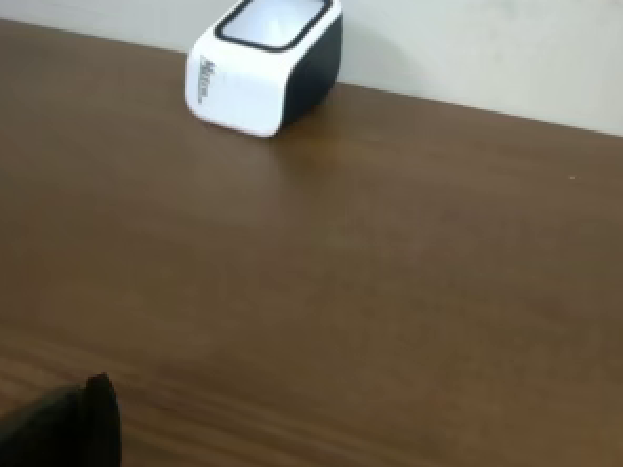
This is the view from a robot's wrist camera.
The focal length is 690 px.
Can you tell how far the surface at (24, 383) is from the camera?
Along the camera's viewing axis, the surface at (24, 383) is 34.2 cm out.
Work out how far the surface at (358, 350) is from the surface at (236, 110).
The surface at (236, 110) lies at a distance from the surface at (358, 350) of about 26.1 cm.
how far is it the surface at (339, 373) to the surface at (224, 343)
distance from the surface at (339, 373) to the surface at (224, 343) is roughly 6.1 cm
